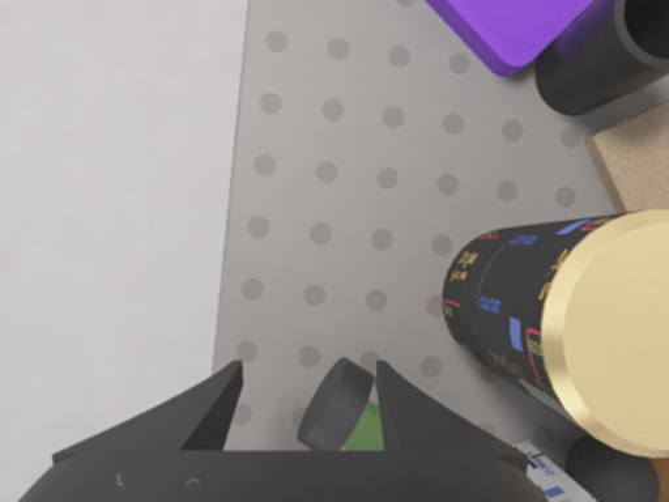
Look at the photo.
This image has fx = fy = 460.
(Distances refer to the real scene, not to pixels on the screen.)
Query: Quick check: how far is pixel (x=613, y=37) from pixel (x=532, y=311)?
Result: 0.12 m
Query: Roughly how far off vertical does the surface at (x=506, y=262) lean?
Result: 0 deg
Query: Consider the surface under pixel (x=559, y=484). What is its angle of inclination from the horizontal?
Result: 90 deg
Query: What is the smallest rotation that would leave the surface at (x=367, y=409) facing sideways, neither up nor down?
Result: 60 deg
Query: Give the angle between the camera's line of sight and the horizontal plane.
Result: 87 deg
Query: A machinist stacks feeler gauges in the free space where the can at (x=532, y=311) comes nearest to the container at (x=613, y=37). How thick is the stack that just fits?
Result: 0.06 m
